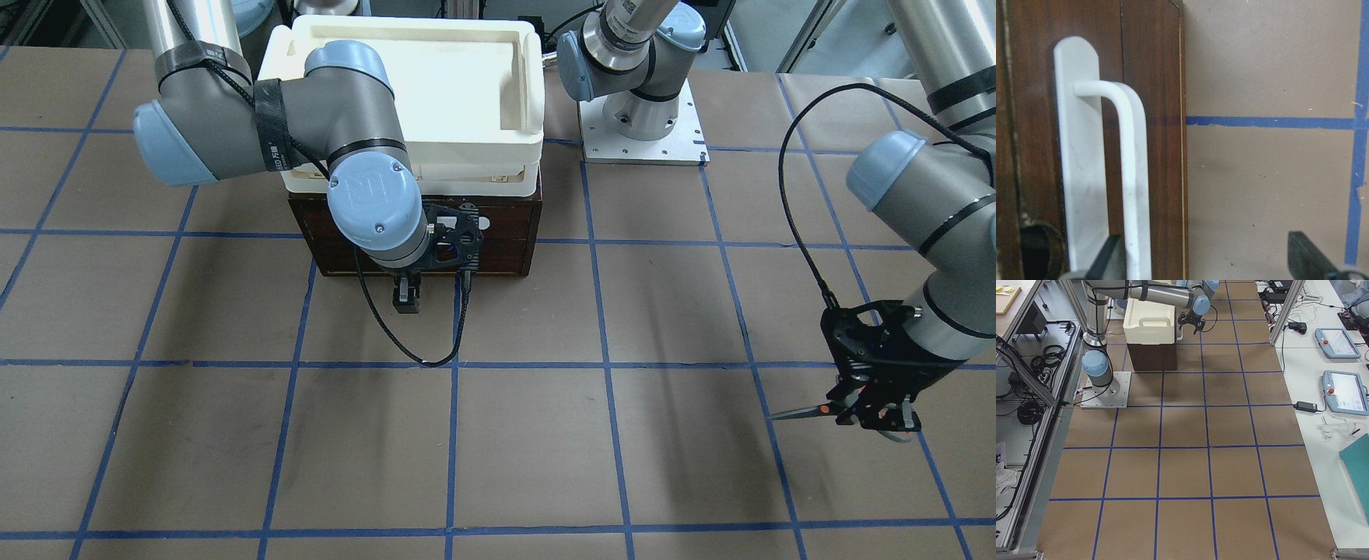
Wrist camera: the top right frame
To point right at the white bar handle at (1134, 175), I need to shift 34 millimeters left and 46 millimeters up.
